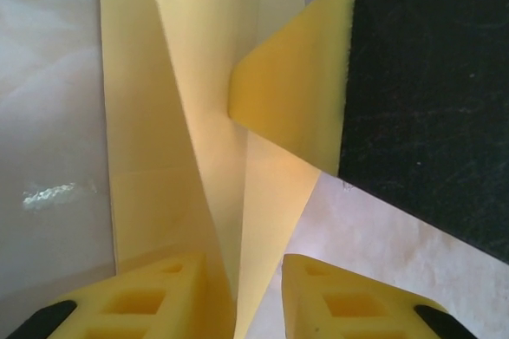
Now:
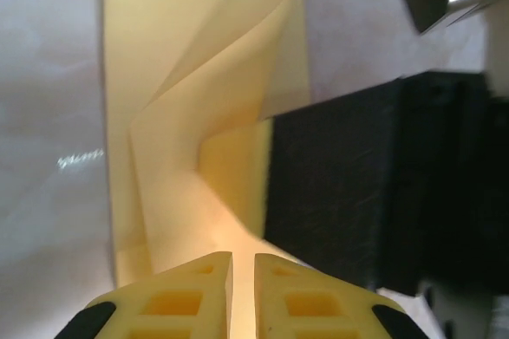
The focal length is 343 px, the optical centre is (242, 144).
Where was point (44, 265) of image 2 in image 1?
[52, 160]
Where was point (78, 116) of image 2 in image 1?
[95, 0]
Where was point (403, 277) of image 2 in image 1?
moved
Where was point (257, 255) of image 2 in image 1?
on the gripper
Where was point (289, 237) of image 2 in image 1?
moved
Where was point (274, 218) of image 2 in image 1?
moved
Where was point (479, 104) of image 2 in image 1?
out of view
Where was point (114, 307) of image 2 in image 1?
on the gripper
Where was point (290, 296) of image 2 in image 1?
on the gripper
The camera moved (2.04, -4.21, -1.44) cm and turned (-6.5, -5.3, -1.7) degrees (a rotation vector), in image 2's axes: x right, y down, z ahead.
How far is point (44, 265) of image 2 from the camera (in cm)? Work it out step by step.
Same point in image 1: (52, 160)
Lens distortion: small
With the camera's turn undone = (52, 160) rotated by (6.5, 5.3, 1.7) degrees = (91, 116)
Parallax in y = 116 - 265 = -149 px
Pixels from centre = 116 - 144 = -28 px
Depth = (focal length * move down - pixels from centre * move ahead) / parallax = (343 * (-4.21) - (-28) * (-1.44)) / (-149) = (-1444.03 - 40.32) / (-149) = -1484.35 / (-149) = 10.0 cm
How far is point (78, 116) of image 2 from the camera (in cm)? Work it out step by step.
Same point in image 1: (95, 0)
Lens distortion: small
With the camera's turn undone = (95, 0) rotated by (6.5, 5.3, 1.7) degrees = (129, -46)
Parallax in y = -46 - 116 = -162 px
Pixels from centre = -46 - 144 = -190 px
Depth = (focal length * move down - pixels from centre * move ahead) / parallax = (343 * (-4.21) - (-190) * (-1.44)) / (-162) = (-1444.03 - 273.6) / (-162) = -1717.63 / (-162) = 10.6 cm
